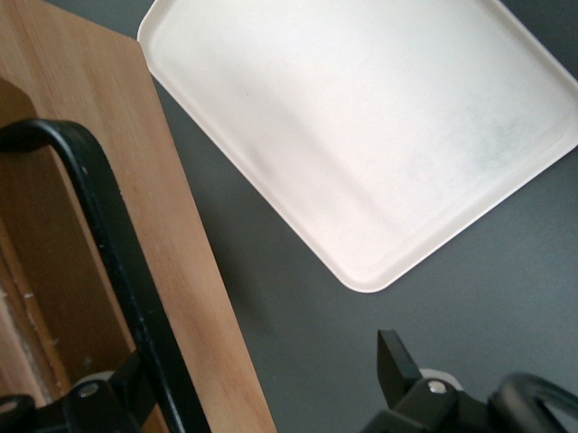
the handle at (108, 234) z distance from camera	10.8 centimeters.
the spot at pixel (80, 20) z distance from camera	17.8 centimeters.
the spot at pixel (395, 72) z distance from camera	32.0 centimeters.
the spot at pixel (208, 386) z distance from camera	16.7 centimeters.
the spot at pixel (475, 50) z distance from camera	29.8 centimeters.
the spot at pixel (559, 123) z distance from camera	29.3 centimeters.
